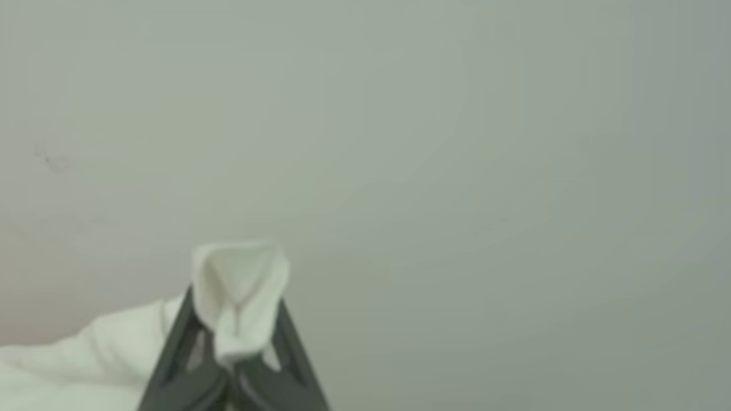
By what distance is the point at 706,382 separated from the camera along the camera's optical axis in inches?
11.16

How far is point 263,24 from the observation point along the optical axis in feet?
0.70

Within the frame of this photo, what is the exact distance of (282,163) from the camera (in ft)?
0.76

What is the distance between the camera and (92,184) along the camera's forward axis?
8.84 inches

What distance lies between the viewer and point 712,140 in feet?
0.80

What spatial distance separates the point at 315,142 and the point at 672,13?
122 millimetres

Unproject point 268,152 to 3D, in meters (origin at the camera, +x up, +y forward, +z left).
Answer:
(0.020, 0.228, 0.036)

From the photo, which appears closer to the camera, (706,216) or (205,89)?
(205,89)

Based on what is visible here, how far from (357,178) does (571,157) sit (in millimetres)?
76

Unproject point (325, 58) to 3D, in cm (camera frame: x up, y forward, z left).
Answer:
(5.1, 21.9, 1.5)

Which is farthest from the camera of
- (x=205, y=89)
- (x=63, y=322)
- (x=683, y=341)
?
(x=683, y=341)

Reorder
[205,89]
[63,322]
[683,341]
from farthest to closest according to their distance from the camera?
[683,341], [63,322], [205,89]

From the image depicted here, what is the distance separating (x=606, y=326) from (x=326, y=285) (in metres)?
0.11

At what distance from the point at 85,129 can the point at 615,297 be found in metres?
0.22

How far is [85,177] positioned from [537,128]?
0.17 metres

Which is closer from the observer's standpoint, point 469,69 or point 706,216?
point 469,69

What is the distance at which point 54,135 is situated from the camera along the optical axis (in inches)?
8.53

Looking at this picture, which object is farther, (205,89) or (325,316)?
(325,316)

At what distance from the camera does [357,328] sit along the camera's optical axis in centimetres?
25.8

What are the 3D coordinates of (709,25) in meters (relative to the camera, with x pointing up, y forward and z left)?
(0.058, 0.230, -0.110)

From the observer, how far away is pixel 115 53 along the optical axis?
0.688 ft

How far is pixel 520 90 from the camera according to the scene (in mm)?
231

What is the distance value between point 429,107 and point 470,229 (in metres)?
0.05
